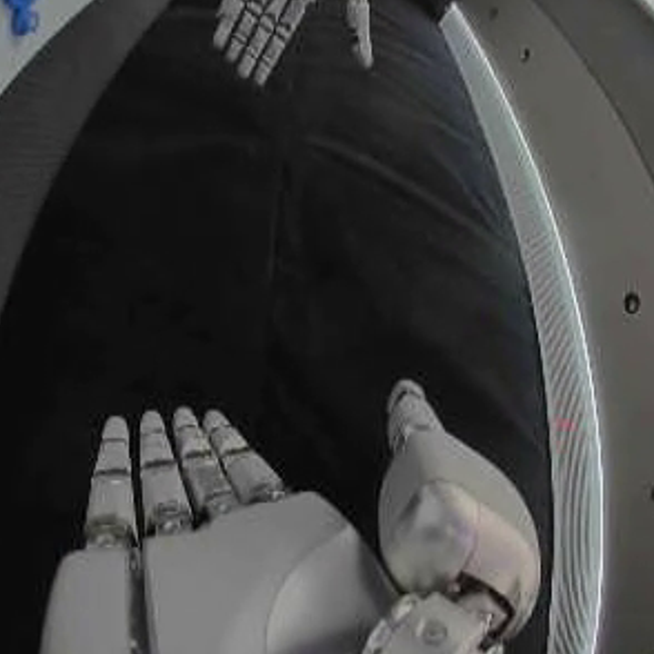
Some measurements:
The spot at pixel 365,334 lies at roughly 84.3 cm from the camera.
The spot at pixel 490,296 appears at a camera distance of 116.4 cm.
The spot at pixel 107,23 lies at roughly 26.7 cm from the camera.
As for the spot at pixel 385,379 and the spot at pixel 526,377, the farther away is the spot at pixel 526,377.
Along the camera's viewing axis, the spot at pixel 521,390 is 113.9 cm out.
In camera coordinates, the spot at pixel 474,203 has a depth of 130.9 cm.
